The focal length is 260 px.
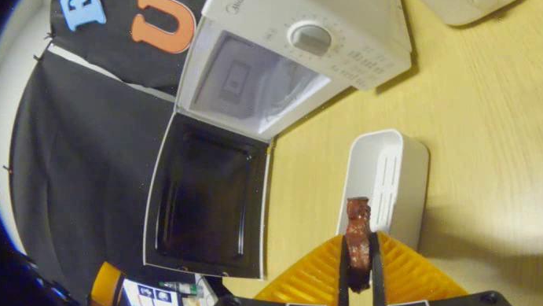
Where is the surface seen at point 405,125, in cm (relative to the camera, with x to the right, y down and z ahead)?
(14.0, -3.3, 23.5)

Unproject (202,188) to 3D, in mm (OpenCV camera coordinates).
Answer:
(-140, 78, 479)

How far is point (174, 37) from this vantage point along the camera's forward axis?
0.778 meters

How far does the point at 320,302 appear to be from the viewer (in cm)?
7.8

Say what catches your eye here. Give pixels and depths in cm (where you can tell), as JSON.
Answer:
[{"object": "white tray", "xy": [390, 178]}, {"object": "brown chicken leg", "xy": [358, 233], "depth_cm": 12.5}, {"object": "white microwave", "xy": [303, 36], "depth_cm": 20.6}]

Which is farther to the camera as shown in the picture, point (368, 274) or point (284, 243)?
point (284, 243)

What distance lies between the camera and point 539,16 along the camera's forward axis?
3.58 inches

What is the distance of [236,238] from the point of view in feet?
1.546

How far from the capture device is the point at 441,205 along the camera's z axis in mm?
173

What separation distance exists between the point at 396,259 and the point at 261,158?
1.470 ft

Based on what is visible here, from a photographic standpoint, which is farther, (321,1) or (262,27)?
(262,27)

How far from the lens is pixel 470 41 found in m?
0.171

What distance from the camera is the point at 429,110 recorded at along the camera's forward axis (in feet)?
0.690

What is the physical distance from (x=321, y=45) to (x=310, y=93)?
16.2cm

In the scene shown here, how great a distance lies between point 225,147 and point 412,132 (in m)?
0.380

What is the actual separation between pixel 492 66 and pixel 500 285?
0.718ft

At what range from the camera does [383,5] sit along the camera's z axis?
0.724 feet
